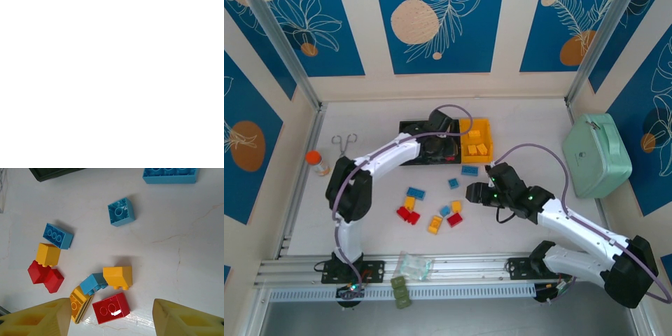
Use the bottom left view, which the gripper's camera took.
Q1. What 3D move, in the hand's own frame, puts the fingertips on the red lego located at (110, 308)? In cm, please.
A1. left 0.1, down 9.5, forward 8.5

